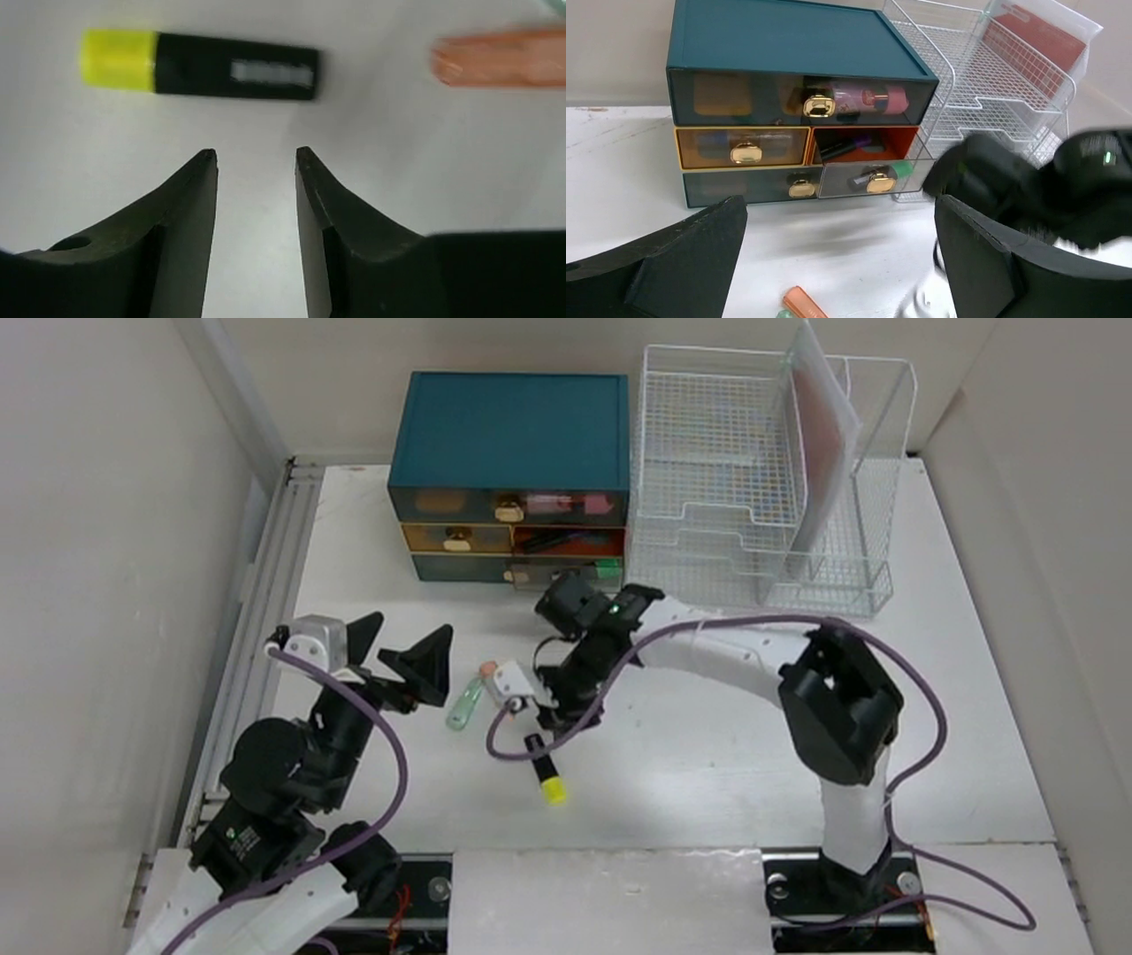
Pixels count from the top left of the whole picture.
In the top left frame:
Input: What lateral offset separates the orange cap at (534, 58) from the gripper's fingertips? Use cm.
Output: Right 11.6 cm.
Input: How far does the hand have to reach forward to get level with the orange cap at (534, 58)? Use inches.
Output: Around 2.0 in.
